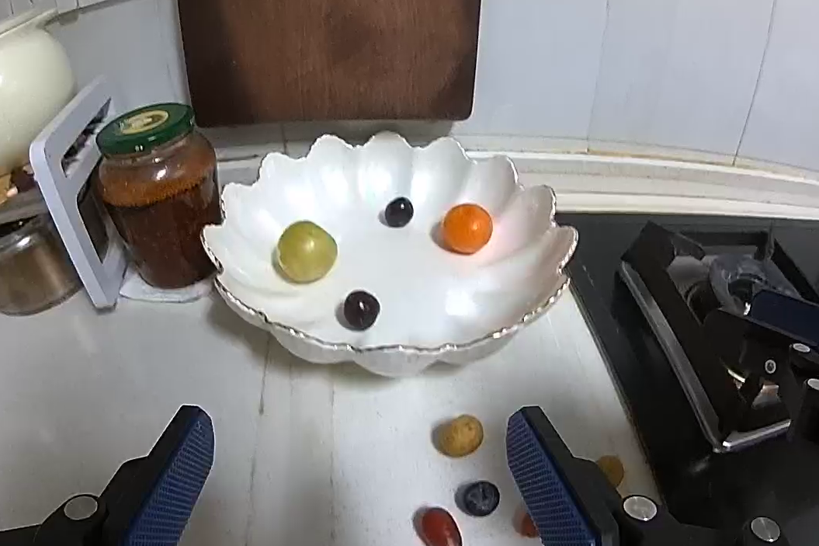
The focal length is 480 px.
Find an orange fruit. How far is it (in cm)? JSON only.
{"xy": [468, 227], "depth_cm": 39.8}
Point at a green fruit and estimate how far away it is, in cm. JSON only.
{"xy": [307, 251], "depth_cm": 37.0}
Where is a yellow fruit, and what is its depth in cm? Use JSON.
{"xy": [457, 436], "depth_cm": 27.2}
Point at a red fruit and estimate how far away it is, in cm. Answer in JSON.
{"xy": [438, 530], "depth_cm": 23.4}
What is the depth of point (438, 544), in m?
0.231
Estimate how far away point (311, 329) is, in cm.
34.8
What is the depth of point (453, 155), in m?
0.454
